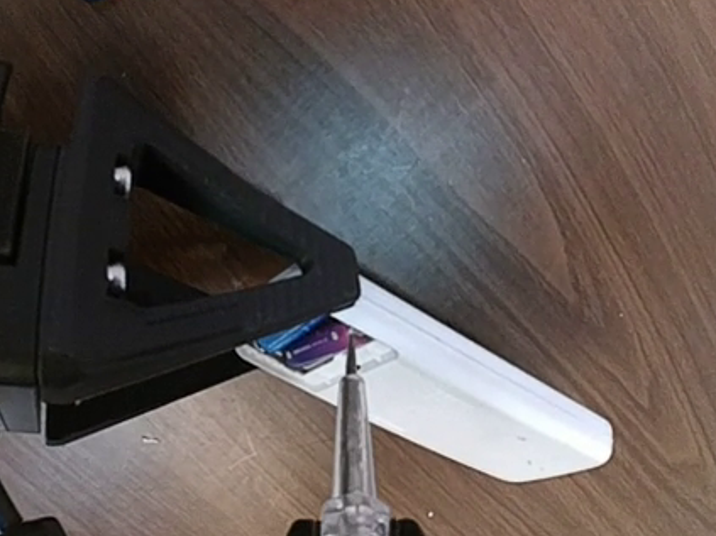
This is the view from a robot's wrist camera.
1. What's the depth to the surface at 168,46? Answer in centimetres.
approximately 19.6 cm
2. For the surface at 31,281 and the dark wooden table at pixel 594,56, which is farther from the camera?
the dark wooden table at pixel 594,56
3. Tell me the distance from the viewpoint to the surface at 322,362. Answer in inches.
approximately 6.7 in
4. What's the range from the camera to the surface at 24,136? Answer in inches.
approximately 3.7 in
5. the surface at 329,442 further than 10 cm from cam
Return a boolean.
true
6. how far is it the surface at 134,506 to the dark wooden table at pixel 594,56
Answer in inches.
approximately 11.3 in
